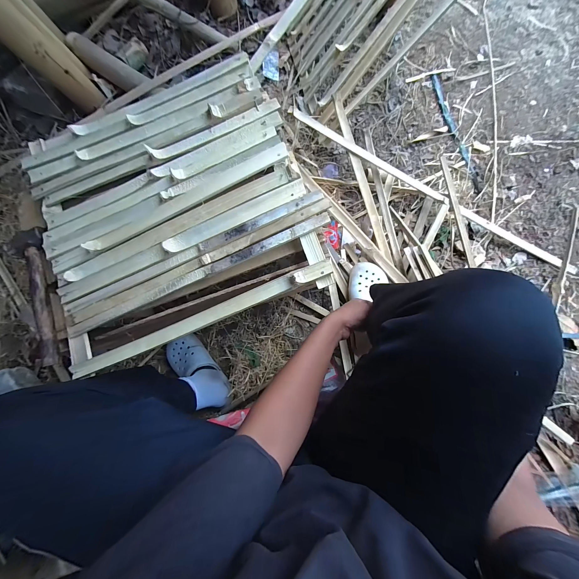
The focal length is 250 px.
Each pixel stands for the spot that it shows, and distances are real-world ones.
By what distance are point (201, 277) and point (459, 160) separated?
2.870 feet

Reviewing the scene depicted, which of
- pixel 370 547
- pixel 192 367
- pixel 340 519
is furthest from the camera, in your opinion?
pixel 192 367

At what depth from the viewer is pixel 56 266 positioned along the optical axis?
0.475 m

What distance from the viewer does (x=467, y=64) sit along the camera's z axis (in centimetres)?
81.7

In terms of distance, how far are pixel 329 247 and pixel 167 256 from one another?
1.634ft

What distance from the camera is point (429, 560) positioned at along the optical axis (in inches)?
8.45

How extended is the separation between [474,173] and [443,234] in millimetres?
221

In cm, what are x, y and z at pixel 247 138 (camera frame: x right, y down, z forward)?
(-7.9, -28.2, 46.1)

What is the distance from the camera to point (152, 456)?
381mm

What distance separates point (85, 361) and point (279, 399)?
1.184 ft

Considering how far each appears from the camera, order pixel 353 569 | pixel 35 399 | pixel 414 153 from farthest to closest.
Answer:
1. pixel 414 153
2. pixel 35 399
3. pixel 353 569

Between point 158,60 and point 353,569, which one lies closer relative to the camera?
point 353,569

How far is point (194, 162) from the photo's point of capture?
1.548ft

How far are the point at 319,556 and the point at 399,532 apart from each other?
9.2 centimetres

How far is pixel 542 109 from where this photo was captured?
0.797m

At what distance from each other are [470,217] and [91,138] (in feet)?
3.235

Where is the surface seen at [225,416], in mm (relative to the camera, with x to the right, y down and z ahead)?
(-138, 274, 535)

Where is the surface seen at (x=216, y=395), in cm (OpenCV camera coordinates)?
(-20.6, 29.8, 69.7)

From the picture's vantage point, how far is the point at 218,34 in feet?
2.709

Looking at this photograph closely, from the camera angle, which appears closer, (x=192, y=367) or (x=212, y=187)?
(x=212, y=187)

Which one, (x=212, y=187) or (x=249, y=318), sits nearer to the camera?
(x=212, y=187)

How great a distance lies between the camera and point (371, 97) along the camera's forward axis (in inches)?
32.92

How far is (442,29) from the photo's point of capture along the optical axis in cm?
82.1
